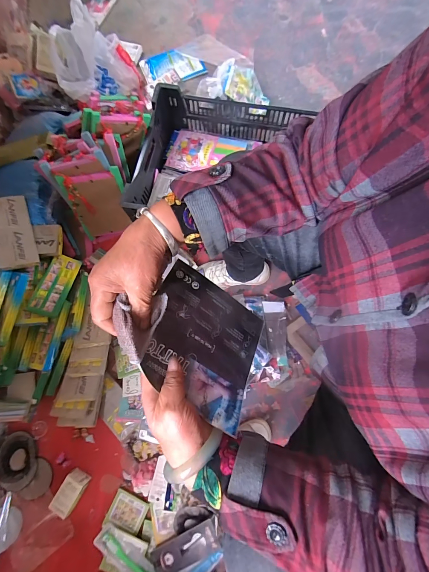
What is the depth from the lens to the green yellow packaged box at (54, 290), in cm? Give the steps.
Edge pixels: (68, 257), (40, 315)
True span across the line of sight ≈ 17.4 cm
Apparent span = √((68 − 40)² + (315 − 257)²) = 64 px
Focal length ≈ 270 px
Distance = focal length × true span ÷ apparent span = 270 × 17.4 ÷ 64 = 73.4 cm
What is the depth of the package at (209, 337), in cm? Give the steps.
Edge pixels: (177, 260), (234, 434)
True span across the line of sight ≈ 23.0 cm
Apparent span = √((234 − 177)² + (434 − 260)²) = 183 px
Distance = focal length × true span ÷ apparent span = 270 × 23.0 ÷ 183 = 33.9 cm
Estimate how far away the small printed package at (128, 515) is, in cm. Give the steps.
Edge pixels: (121, 488), (102, 527)
True span across the line of sight ≈ 10.9 cm
Apparent span = √((121 − 102)² + (527 − 488)²) = 43 px
Distance = focal length × true span ÷ apparent span = 270 × 10.9 ÷ 43 = 68.4 cm
